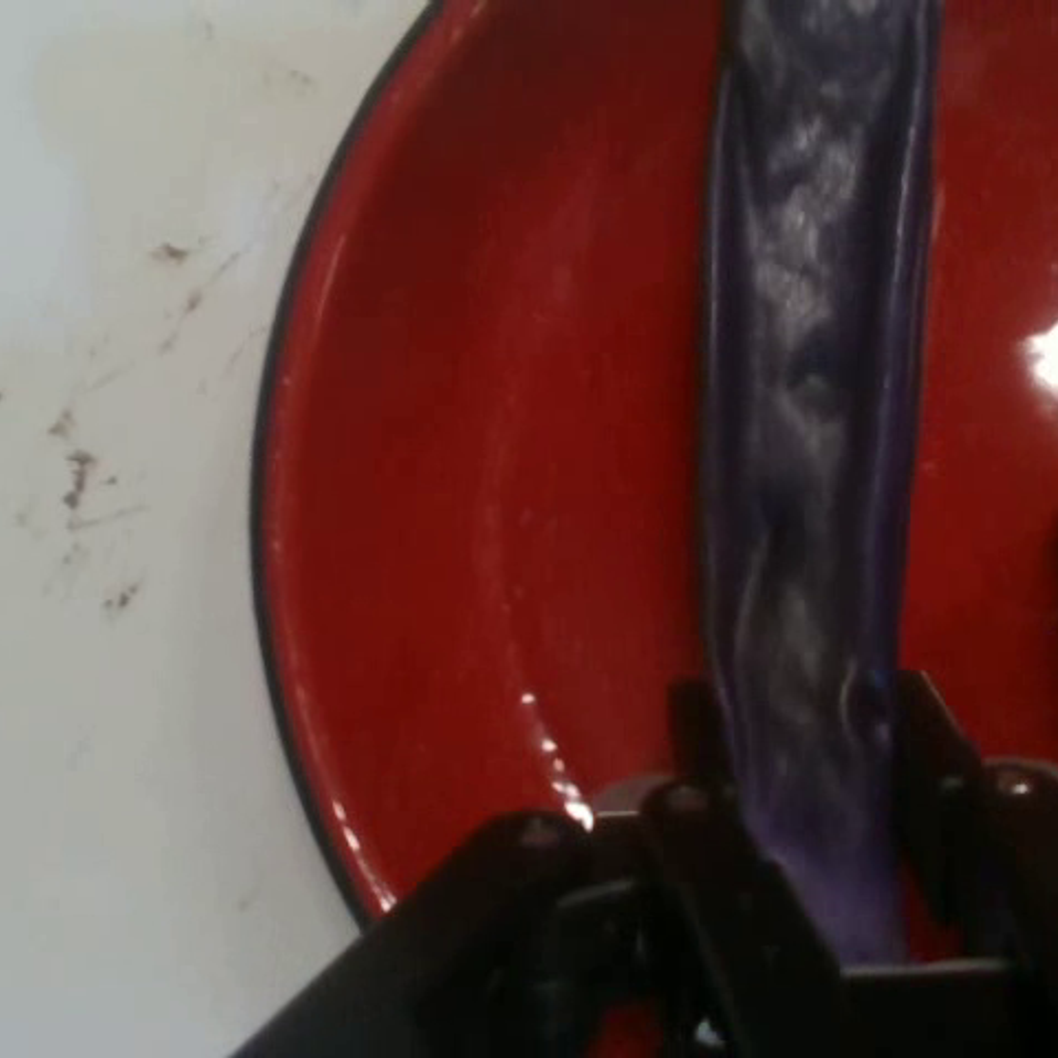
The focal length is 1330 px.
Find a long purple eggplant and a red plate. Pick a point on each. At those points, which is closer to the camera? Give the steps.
Long purple eggplant: at (818, 181), depth: about 21.6 cm
Red plate: at (477, 479), depth: about 23.7 cm
Depths: 21.6 < 23.7
Closer: long purple eggplant
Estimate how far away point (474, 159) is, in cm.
23.1
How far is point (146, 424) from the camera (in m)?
0.261
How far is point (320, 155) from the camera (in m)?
0.259
